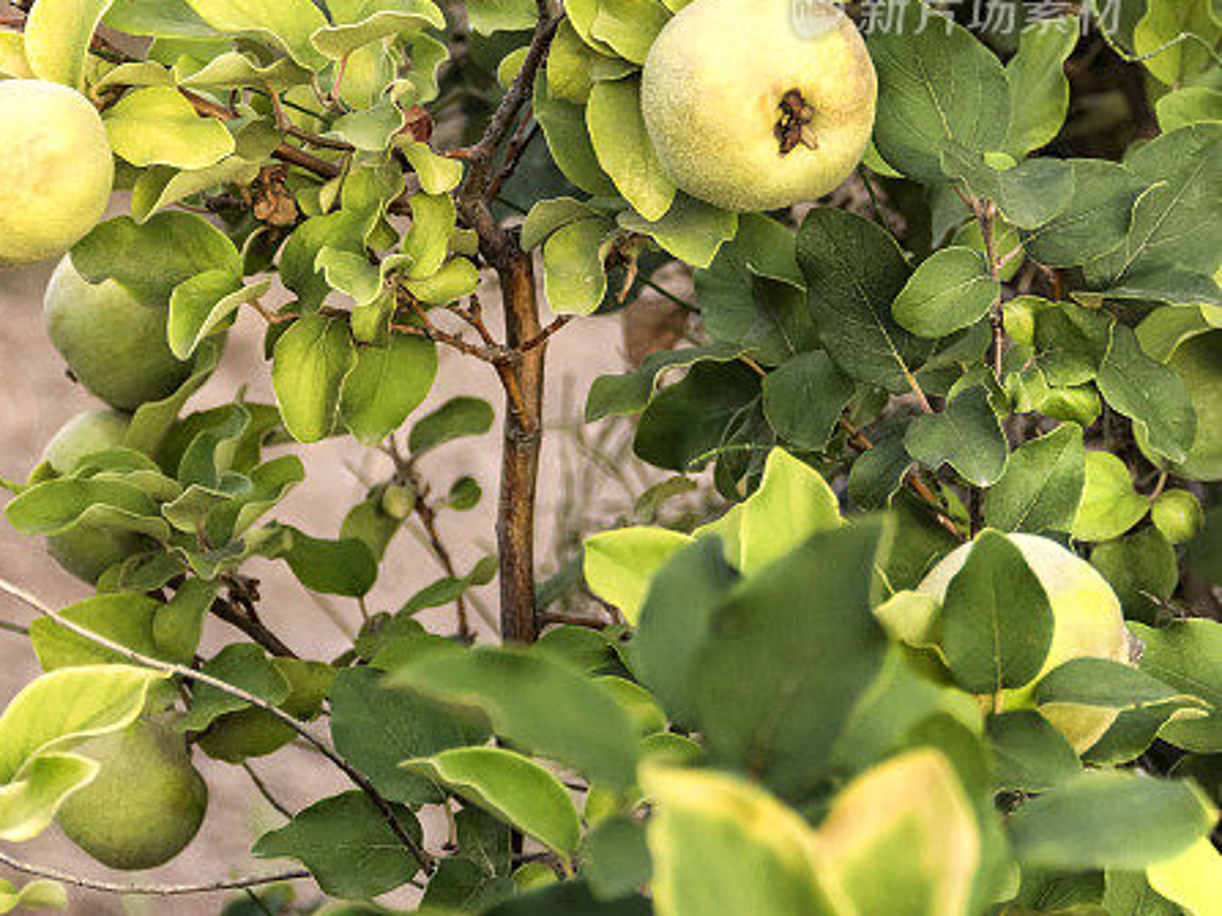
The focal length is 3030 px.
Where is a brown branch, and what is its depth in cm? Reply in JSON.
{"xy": [520, 449], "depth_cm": 99.3}
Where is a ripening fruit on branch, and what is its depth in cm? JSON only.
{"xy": [758, 94], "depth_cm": 85.9}
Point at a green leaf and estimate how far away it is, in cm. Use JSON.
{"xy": [903, 887], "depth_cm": 65.2}
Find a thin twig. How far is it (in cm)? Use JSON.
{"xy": [181, 674], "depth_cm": 95.3}
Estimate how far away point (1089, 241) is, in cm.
93.9
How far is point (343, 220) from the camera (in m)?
0.92
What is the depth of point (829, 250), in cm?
94.9
